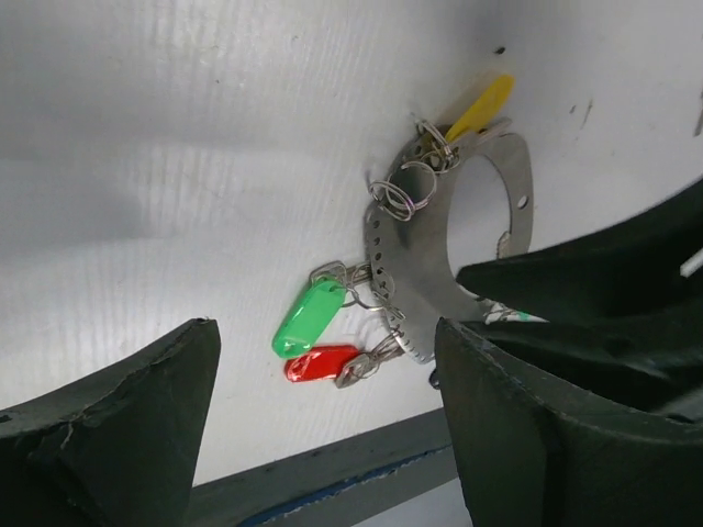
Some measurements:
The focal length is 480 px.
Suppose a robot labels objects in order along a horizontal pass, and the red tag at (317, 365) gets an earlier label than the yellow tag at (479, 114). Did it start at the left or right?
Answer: left
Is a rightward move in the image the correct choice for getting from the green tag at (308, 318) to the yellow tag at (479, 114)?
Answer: yes
